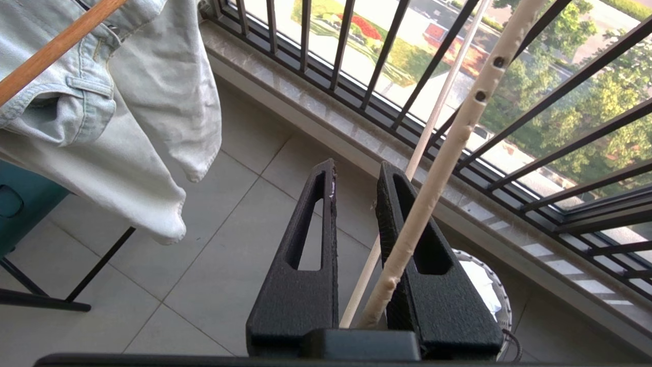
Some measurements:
Input: Checking: how far is the spot at column 353, row 132 from my camera right now?
1: 3.22m
2: 1.97m
3: 1.20m
Output: 3: 1.20m
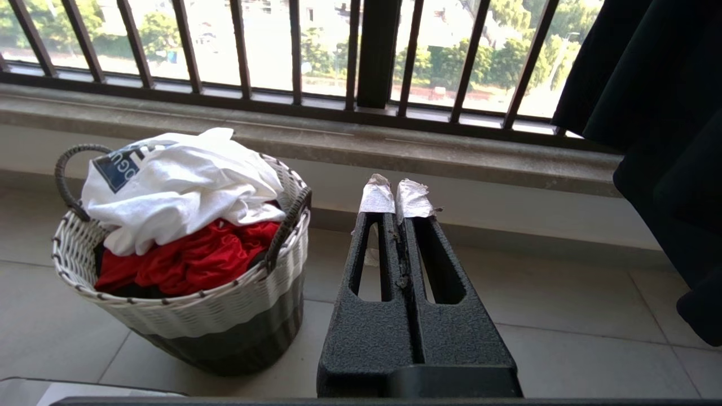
Input: Checking: how far is the spot at column 368, row 97 from my camera right now?
1: 0.49m
2: 0.90m
Output: 2: 0.90m
